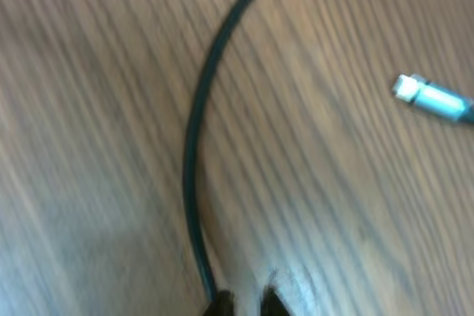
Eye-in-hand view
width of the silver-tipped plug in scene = 1.2 cm
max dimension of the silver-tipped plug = 3.4 cm
